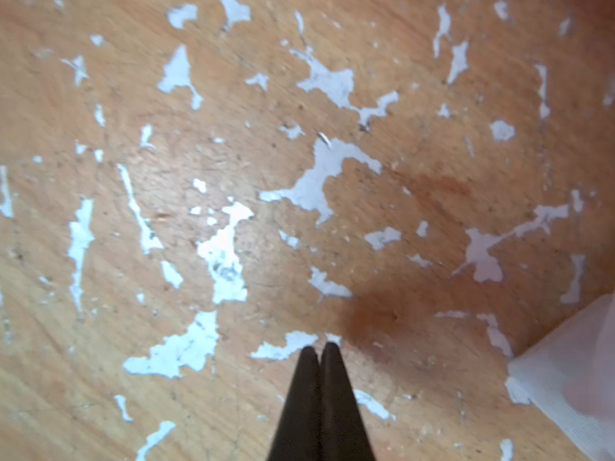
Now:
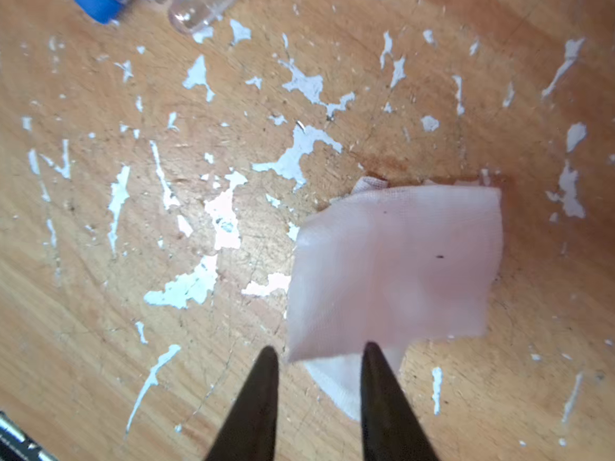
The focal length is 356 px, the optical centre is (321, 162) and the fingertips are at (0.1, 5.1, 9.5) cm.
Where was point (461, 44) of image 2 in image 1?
[548, 20]
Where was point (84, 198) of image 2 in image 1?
[34, 242]
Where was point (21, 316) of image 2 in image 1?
out of view
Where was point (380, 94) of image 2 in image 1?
[433, 93]
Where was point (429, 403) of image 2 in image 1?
out of view
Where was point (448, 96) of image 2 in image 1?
[528, 93]
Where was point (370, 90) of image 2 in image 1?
[419, 87]
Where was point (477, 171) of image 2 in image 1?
[566, 194]
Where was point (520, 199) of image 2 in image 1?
out of view
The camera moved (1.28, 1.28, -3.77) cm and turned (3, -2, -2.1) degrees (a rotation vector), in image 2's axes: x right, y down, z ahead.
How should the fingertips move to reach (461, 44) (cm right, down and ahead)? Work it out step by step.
Same point in image 1: (548, 20)
Lens distortion: small
With the camera's turn undone = (548, 20) rotated by (-3, 2, 2.1) degrees = (566, 47)
Disparity in x = 566 − 461 = 105 px
Pixels from centre = 566 − 321 = 245 px
Depth = (focal length × move right − pixels from centre × move ahead) / disparity = (356 × 1.28 − 245 × (-3.77)) / 105 = (455.68 − (-923.65)) / 105 = 1379.33 / 105 = 13.1 cm
Right of the camera ≈ 5.2 cm
Down from the camera ≈ -4.0 cm
From the fingertips = (right, down, depth) − fingertips = (5.2, -4.0, 13.1) − (0.1, 5.1, 9.5) = (5.1, -9.1, 3.6) cm
Is that point where the fingertips would close? no
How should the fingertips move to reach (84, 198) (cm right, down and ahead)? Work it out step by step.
Same point in image 1: (34, 242)
Lens distortion: small
With the camera's turn undone = (34, 242) rotated by (-3, 2, 2.1) degrees = (48, 249)
Disparity in y = 249 − 198 = 51 px
Pixels from centre = 249 − 162 = 87 px
Depth = (focal length × move down − pixels from centre × move ahead) / disparity = (356 × 1.28 − 87 × (-3.77)) / 51 = (455.68 − (-327.99)) / 51 = 783.67 / 51 = 15.4 cm
Right of the camera = (x − centre x) × depth / focal length = (84 − 321) × 15.4 / 356 = -10.3 cm
Down from the camera = (y − centre y) × depth / focal length = (198 − 162) × 15.4 / 356 = 1.6 cm
From the fingertips = (right, down, depth) − fingertips = (-10.3, 1.6, 15.4) − (0.1, 5.1, 9.5) = (-10.4, -3.5, 5.9) cm
Is that point where the fingertips would close? no
